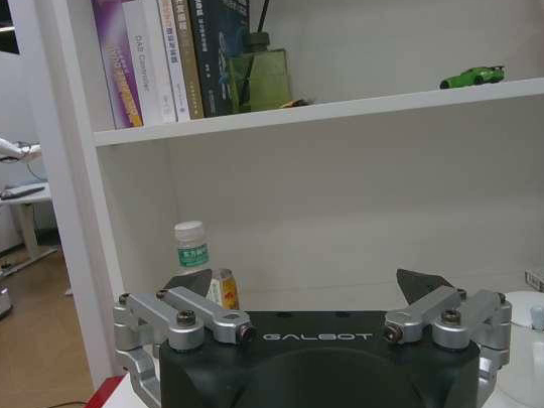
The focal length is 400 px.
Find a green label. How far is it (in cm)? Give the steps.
Pixel: (189, 256)
Edge pixels: (178, 258), (207, 254)
Size in pixels = sqrt((207 - 178)**2 + (258 - 254)**2) = 29 px
Physical size ~ 4.0 cm
Depth = focal length * physical size / size in pixels = 400 * 4.0 / 29 = 55.2 cm
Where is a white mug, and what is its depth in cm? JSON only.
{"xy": [543, 376], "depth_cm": 40.4}
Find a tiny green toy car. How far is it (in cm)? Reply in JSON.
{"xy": [481, 75], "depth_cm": 50.0}
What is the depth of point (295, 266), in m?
0.773
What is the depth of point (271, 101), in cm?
59.9
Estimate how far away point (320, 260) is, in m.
0.766
